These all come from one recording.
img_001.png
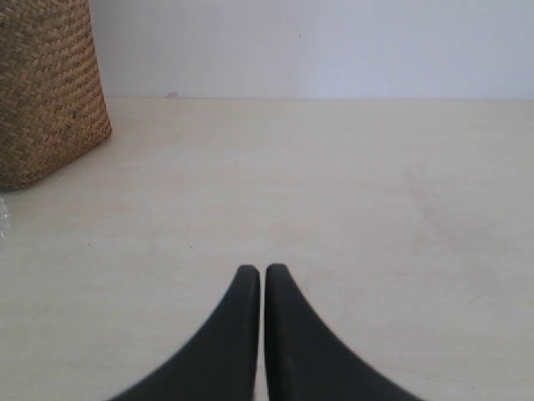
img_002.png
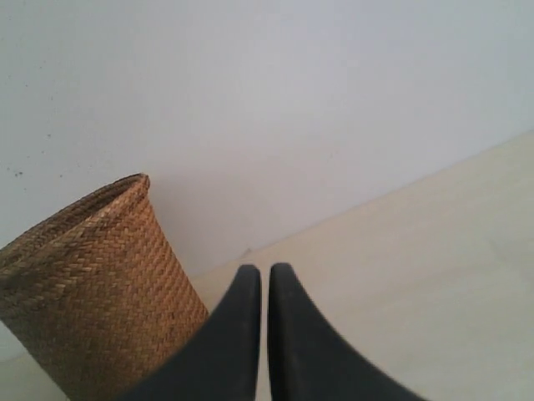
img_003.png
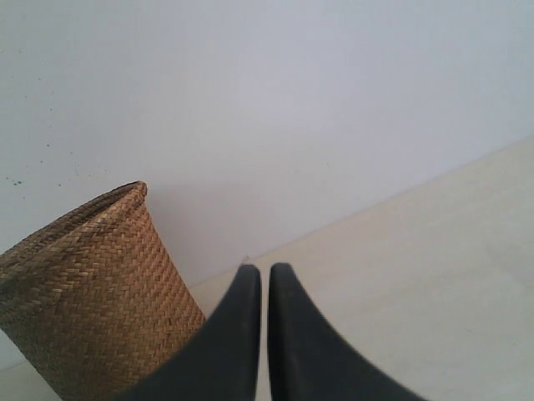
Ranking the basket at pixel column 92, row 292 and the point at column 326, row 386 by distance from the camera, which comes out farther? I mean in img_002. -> The basket at pixel column 92, row 292
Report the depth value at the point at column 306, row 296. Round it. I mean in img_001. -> Approximately 13 inches
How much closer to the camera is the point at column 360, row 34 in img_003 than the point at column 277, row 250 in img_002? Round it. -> 4 inches
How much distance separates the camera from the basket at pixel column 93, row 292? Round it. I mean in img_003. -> Approximately 19 inches
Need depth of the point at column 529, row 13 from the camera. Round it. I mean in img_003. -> Approximately 22 inches
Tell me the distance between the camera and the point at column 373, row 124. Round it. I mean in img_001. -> Approximately 23 inches
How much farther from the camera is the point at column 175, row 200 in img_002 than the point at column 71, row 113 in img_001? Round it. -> 10 inches
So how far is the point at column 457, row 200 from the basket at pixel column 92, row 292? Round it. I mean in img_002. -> Approximately 19 inches
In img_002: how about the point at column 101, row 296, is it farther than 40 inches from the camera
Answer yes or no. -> No
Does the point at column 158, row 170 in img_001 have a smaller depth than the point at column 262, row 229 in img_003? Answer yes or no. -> Yes
